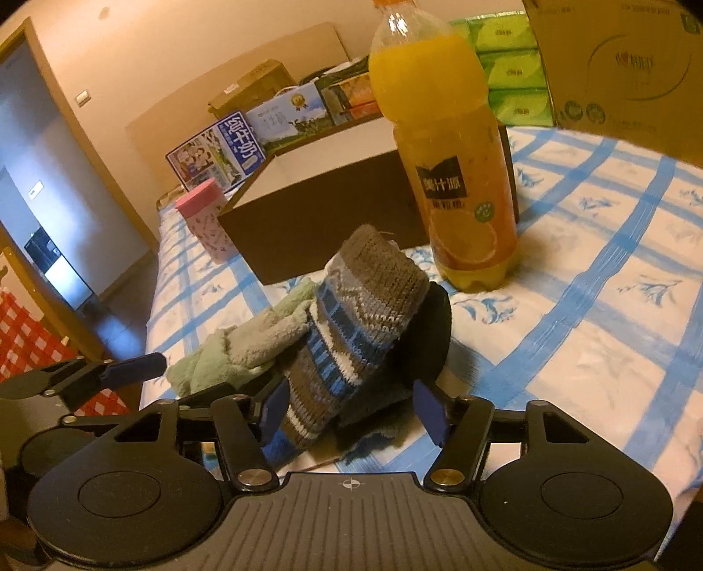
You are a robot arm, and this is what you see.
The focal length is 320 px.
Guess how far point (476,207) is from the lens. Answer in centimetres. 23 cm
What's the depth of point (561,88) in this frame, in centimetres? 40 cm
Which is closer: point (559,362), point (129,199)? Point (559,362)
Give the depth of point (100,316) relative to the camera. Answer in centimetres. 243 cm
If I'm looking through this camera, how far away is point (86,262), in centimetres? 228 cm
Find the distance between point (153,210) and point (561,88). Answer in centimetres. 188 cm
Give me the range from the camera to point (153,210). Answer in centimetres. 155 cm
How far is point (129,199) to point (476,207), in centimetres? 188 cm
